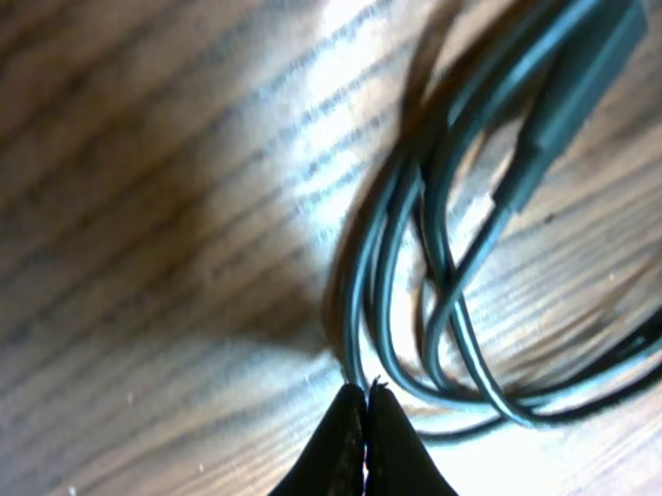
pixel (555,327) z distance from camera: 12.6 centimetres.
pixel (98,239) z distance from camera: 7.1 centimetres.
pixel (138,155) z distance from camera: 6.6 centimetres.
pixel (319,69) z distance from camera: 6.7 centimetres.
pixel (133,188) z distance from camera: 6.9 centimetres.
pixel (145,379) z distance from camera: 9.0 centimetres.
